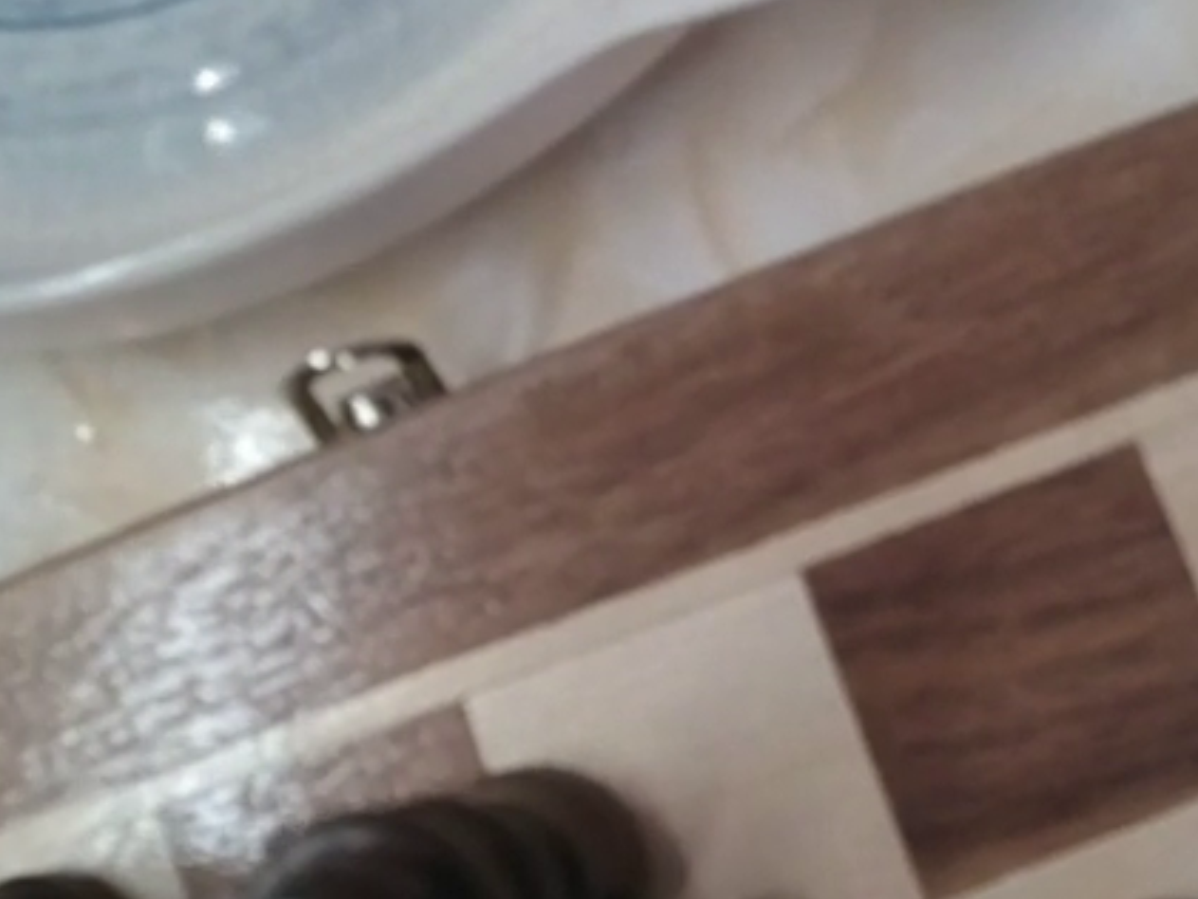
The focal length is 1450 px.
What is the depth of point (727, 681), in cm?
12.0
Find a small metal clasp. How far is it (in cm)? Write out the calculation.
Pixel: (402, 385)
Edge pixels: (299, 416), (419, 350)
Span in the image = √((419 - 299)² + (416 - 350)²) = 137 px
True span ≈ 1.3 cm
Depth = focal length · true span / span in the image = 1450 · 1.3 / 137 = 13.8 cm
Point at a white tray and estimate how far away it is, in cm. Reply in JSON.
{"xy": [163, 106], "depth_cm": 15.0}
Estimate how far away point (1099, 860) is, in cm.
11.5
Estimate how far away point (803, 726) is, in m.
0.119
